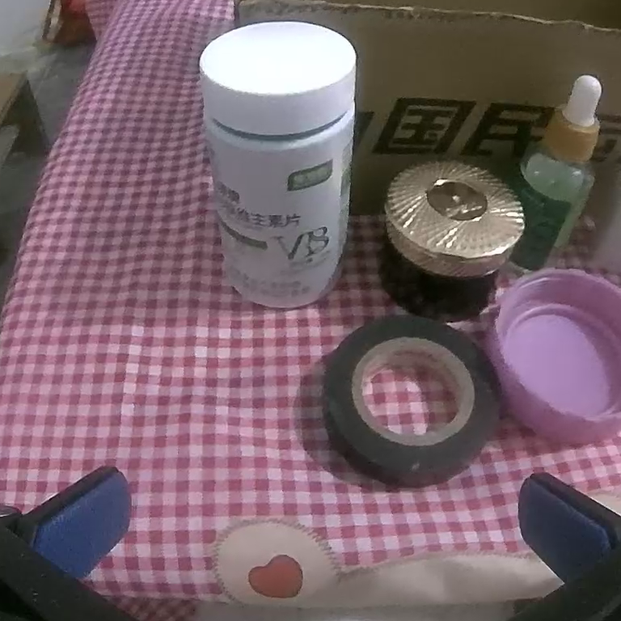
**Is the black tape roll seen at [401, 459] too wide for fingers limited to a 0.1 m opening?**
No.

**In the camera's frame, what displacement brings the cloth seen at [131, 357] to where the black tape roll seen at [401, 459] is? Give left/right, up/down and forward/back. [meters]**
Right 0.105 m, down 0.034 m and back 0.034 m.

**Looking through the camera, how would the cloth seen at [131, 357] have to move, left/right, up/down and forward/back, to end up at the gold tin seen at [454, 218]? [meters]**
Right 0.131 m, up 0.056 m and back 0.002 m.

